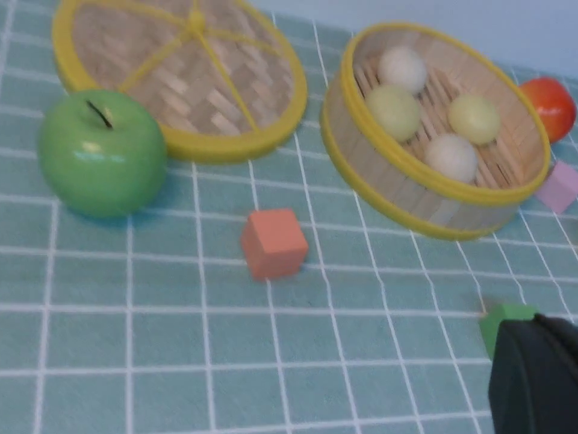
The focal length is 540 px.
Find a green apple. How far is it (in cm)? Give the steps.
Position in the image: (103, 157)
Opposite edges: (102, 90), (102, 217)
Apparent span = 217 − 90 = 127 px
Physical span ≈ 8.3 cm
Distance from the camera = focal length × physical span / apparent span = 540 × 8.3 / 127 = 35.3 cm
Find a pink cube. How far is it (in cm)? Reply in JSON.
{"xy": [560, 188], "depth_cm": 61.6}
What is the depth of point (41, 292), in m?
0.332
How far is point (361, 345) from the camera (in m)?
0.409
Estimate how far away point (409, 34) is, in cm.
57.7
